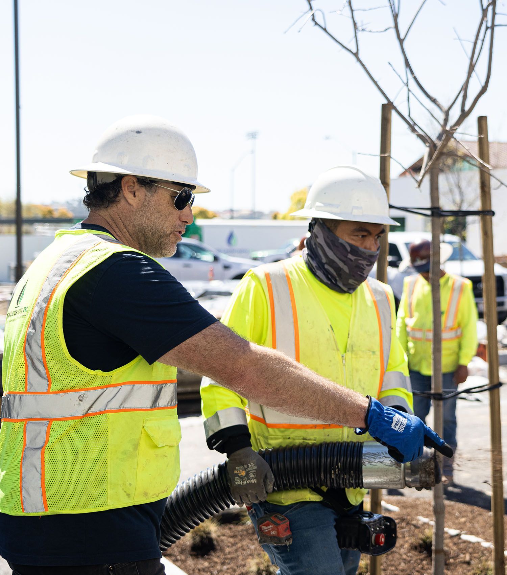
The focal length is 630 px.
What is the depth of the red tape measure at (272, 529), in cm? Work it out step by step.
Edge pixels: (257, 529), (290, 529)
Physical size ~ 13.4 cm
Apparent size = 290 - 257 = 33 px
Depth = focal length * physical size / apparent size = 630 * 13.4 / 33 = 255.8 cm
